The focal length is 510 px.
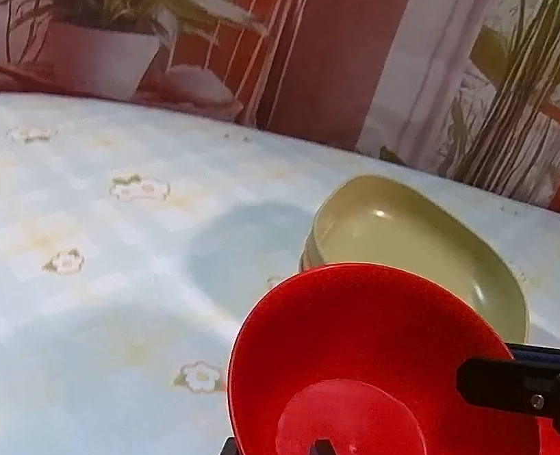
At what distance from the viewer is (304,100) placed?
2.014 feet

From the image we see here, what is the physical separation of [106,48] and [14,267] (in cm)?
38.0

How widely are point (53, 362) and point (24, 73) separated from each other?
49.2 centimetres

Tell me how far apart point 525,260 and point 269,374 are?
1.164 ft

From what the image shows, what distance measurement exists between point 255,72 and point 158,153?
0.215m

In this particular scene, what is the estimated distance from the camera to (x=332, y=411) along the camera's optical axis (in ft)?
0.638

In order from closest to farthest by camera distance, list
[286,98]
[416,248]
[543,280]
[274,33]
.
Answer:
[416,248], [543,280], [274,33], [286,98]

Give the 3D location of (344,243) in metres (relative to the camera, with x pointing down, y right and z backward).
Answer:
(0.010, 0.041, -0.323)

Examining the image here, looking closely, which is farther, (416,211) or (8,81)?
(8,81)

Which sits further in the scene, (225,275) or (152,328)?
(225,275)

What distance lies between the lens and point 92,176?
0.377 metres

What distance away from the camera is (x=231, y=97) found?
611mm

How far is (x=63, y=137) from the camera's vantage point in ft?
1.389

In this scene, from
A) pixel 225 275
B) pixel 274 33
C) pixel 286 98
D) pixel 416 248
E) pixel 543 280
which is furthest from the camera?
pixel 286 98

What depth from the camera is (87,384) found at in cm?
22.3

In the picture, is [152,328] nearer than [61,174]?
Yes

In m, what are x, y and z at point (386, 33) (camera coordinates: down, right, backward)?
(-0.231, 0.122, -0.561)

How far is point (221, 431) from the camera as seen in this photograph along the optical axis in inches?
8.69

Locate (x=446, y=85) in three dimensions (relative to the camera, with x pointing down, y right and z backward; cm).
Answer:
(-18.0, 20.0, -58.9)

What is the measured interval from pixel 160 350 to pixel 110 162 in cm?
20.6

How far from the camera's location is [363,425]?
0.193 metres

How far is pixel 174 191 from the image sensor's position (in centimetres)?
38.4

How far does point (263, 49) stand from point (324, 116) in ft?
0.372
